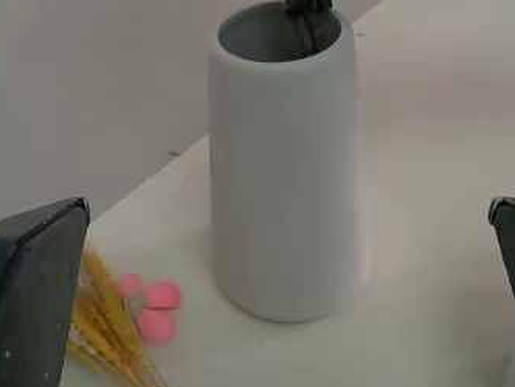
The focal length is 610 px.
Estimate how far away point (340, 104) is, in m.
0.237
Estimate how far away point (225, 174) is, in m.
0.255
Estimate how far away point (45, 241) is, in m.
0.082
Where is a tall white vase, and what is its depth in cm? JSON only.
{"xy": [286, 151], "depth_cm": 23.7}
